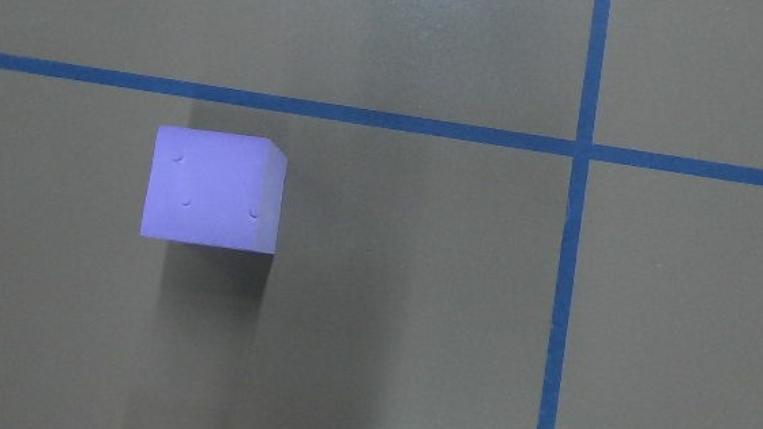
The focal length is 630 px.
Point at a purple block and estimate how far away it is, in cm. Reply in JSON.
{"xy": [217, 183], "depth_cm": 33.3}
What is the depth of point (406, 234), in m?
0.387
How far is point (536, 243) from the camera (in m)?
0.384
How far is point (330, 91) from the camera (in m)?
0.400
